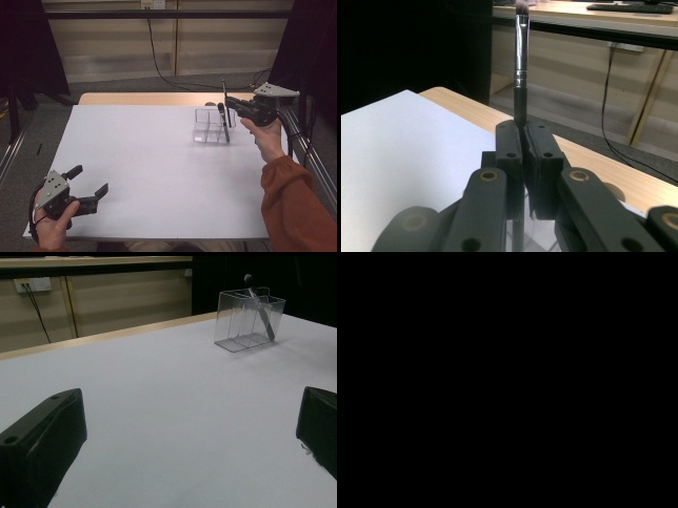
<question>Depth check: is the spot at pixel (400, 68) in front of the spot at pixel (393, 104) from the camera's point of view? True or false?</question>
<answer>False</answer>
<question>The spot at pixel (343, 165) and the spot at pixel (351, 63): which of them is farther from the lens?</question>
<answer>spot at pixel (351, 63)</answer>
<question>How far from the spot at pixel (400, 68) is the spot at pixel (488, 130), in centimetres? Just the number.</question>
<answer>63.8</answer>
<question>distance the spot at pixel (577, 44) and the spot at pixel (343, 165)
Answer in centimetres. Just the number.</question>
<answer>130.8</answer>
<question>Is the spot at pixel (488, 130) more than 30 cm from where the picture was taken? True or false?</question>
<answer>True</answer>
<question>Which has more distance from the camera: the spot at pixel (640, 181) or the spot at pixel (577, 44)?</question>
<answer>spot at pixel (577, 44)</answer>
<question>Distance of the spot at pixel (393, 104) relative to the spot at pixel (640, 181), in centimetres? Just the number.</question>
<answer>54.7</answer>
